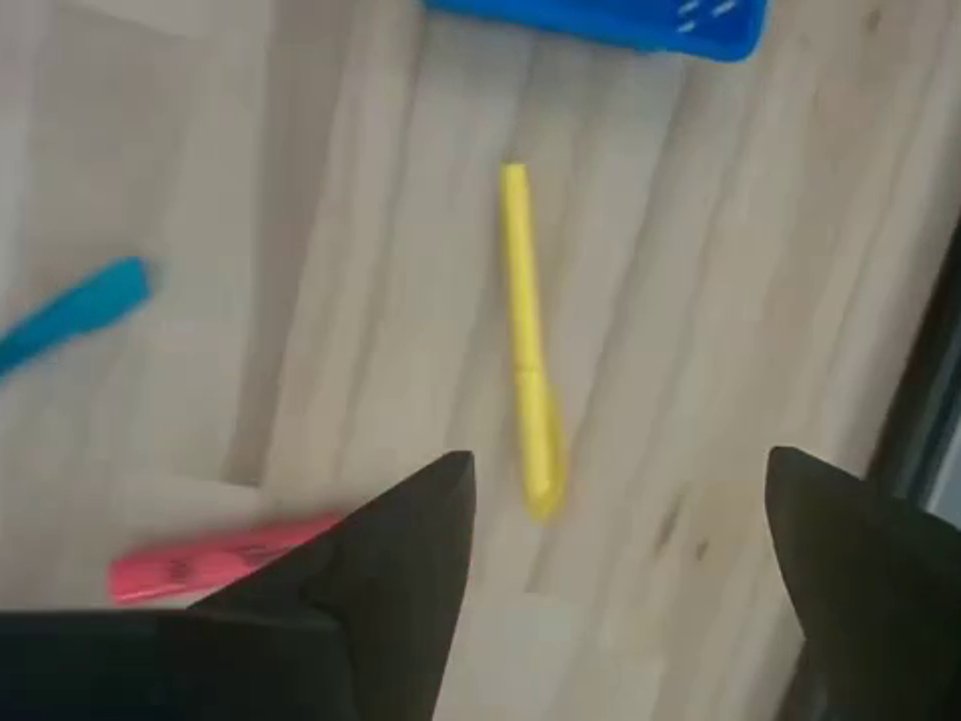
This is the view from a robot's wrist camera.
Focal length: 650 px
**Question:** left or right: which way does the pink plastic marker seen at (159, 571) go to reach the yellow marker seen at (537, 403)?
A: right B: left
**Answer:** A: right

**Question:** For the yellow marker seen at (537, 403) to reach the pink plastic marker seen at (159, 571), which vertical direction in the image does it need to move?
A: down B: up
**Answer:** A: down

